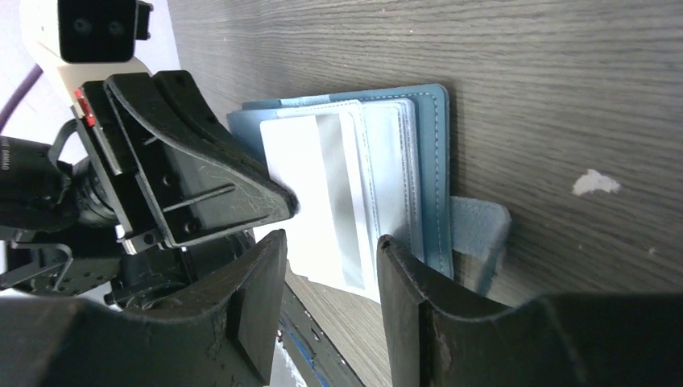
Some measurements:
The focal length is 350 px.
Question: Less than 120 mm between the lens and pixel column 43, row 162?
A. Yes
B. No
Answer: B. No

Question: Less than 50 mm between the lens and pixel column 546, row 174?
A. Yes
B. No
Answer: B. No

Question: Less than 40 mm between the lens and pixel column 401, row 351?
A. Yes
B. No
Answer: B. No

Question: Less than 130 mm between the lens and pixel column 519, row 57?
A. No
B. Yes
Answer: B. Yes

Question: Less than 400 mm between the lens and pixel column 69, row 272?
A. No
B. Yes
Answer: B. Yes

